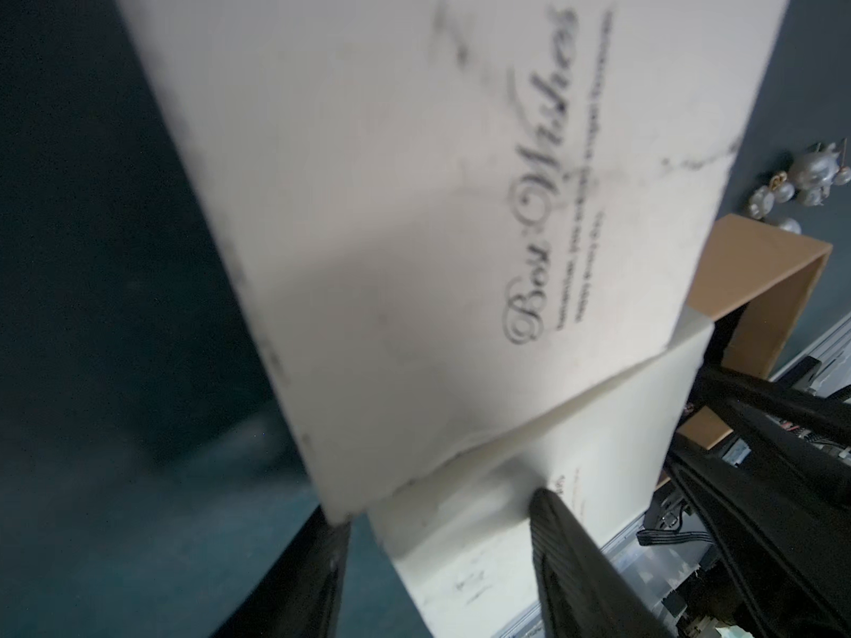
how to center the jaws on the box at x=760, y=267? left or right, up or down, how much
No need to be exact.
Move 12 centimeters right and 4 centimeters up.
what depth is the box at x=760, y=267 at
No need to be exact.
14 centimeters from the camera.
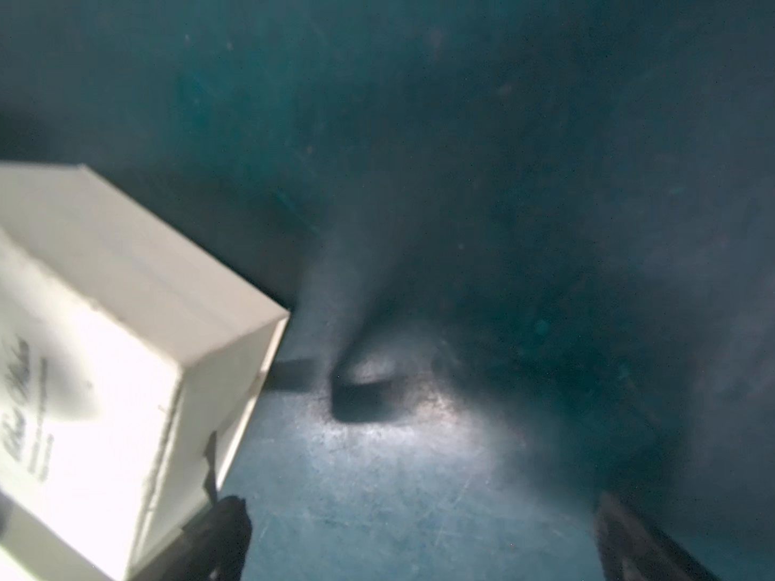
how to center the jaws on the small box at x=97, y=343? left or right, up or down, how much
No need to be exact.
Move 7 centimeters left and 5 centimeters up.
what depth is the small box at x=97, y=343 at
No need to be exact.
7 centimeters from the camera.
